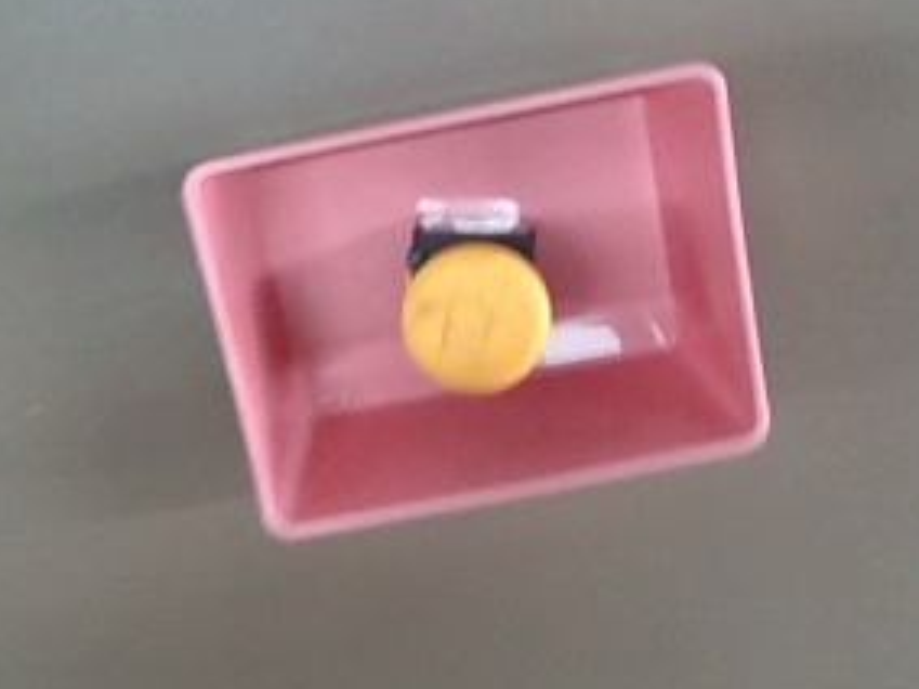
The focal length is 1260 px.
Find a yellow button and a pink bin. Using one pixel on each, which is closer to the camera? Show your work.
Yellow button: at (472, 300), depth: about 32.6 cm
Pink bin: at (618, 170), depth: about 40.1 cm
Comparison: 32.6 < 40.1
Answer: yellow button
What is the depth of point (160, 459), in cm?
42.4
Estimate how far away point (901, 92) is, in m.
0.399
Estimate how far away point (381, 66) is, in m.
0.393
